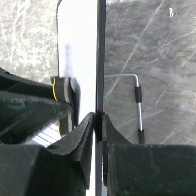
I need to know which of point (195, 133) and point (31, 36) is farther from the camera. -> Point (31, 36)
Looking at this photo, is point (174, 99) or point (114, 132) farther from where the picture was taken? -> Point (174, 99)
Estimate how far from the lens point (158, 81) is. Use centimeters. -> About 24.2 centimeters
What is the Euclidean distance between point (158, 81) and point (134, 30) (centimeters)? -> About 8.5 centimeters
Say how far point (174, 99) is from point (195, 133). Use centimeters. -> About 6.0 centimeters
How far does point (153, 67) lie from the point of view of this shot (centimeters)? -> About 24.1 centimeters
